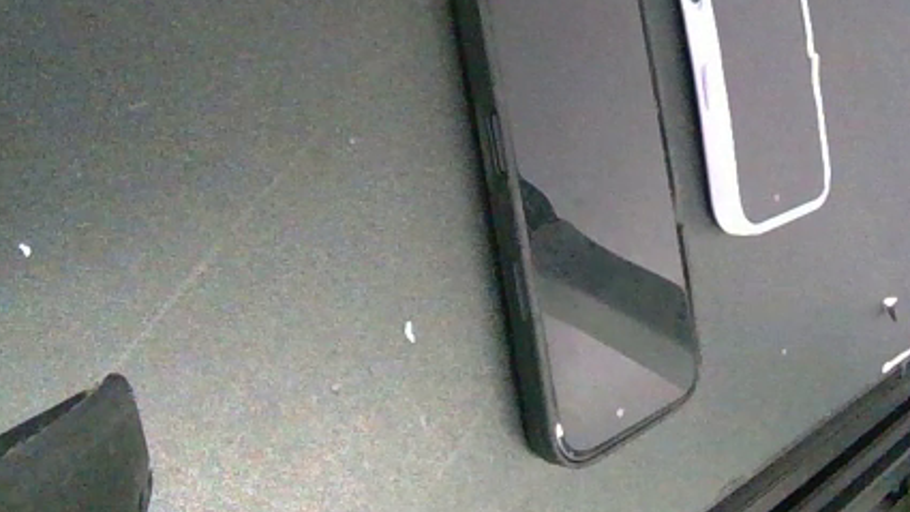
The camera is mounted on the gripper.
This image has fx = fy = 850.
**Question:** Estimate the distance between the camera and the phone case at 487,103.
1. 0.237 m 2. 0.106 m 3. 0.158 m
**Answer:** 1

**Question:** sideways offset the phone case at 487,103 vs gripper
Report lengths in m.
**Answer:** Left by 0.013 m.

